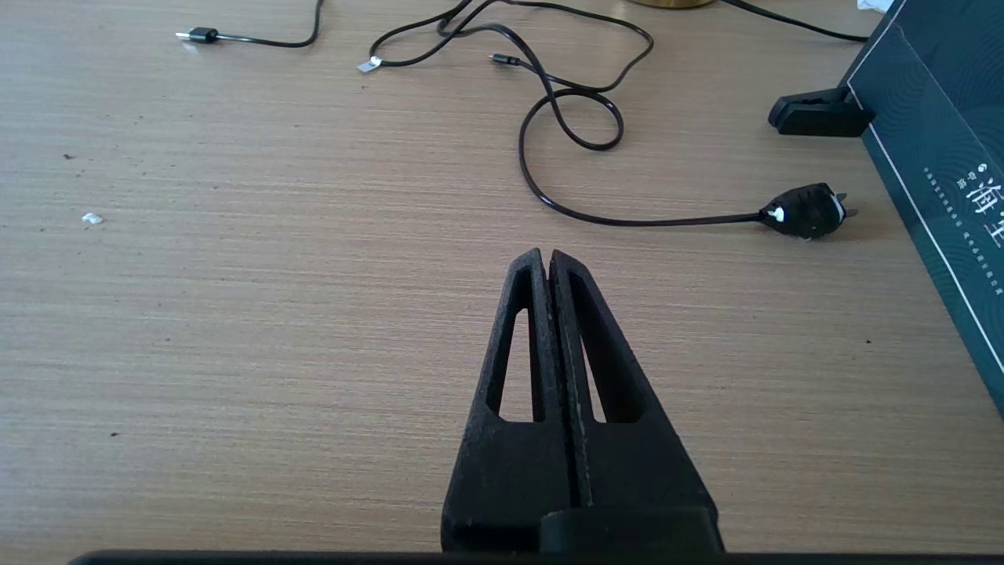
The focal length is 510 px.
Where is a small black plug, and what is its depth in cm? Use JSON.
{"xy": [808, 212], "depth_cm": 33.5}
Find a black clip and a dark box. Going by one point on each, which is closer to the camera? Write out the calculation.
Black clip: at (820, 117), depth ≈ 39.4 cm
Dark box: at (941, 158), depth ≈ 32.9 cm
Compare the depths: 32.9 < 39.4
Closer to the camera: dark box
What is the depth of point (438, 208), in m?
0.34
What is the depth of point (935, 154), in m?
0.33
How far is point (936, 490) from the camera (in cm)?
26.3
